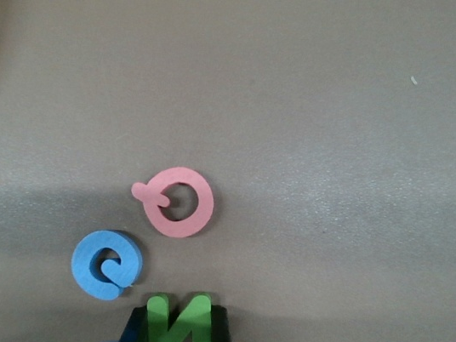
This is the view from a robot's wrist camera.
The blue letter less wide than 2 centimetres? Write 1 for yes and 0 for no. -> 0
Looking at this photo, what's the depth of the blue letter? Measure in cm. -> around 15.4 centimetres
